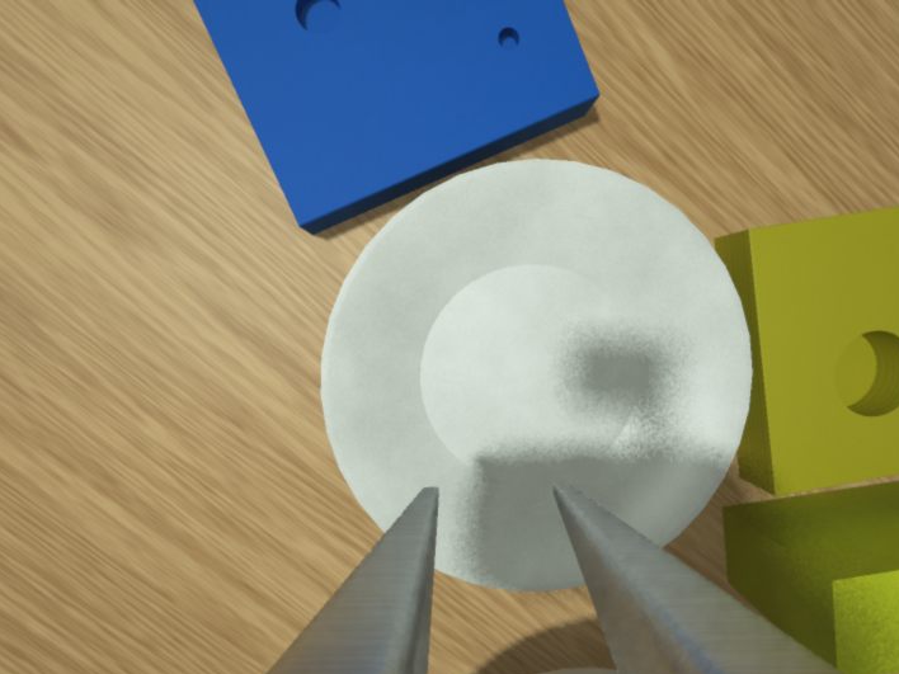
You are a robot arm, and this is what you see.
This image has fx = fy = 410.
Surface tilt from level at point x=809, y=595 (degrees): 90 degrees
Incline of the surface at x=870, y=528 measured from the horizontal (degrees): 90 degrees
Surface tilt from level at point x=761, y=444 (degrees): 90 degrees
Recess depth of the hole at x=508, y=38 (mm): 5mm
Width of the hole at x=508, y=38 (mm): 8mm
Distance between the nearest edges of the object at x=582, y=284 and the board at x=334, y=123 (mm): 9mm
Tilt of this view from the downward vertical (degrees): 4 degrees
